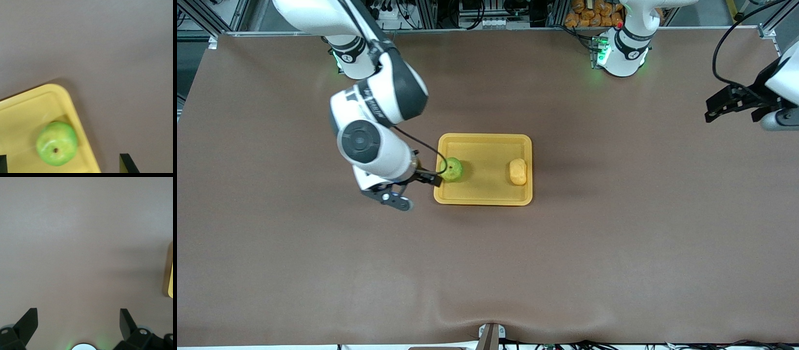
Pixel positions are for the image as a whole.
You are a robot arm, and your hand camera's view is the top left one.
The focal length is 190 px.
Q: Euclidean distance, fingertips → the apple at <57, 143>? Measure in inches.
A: 7.4 inches.
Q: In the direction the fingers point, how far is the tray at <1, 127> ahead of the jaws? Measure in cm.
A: 23.8 centimetres.
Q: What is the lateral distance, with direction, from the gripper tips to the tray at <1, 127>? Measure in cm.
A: Left 14.5 centimetres.
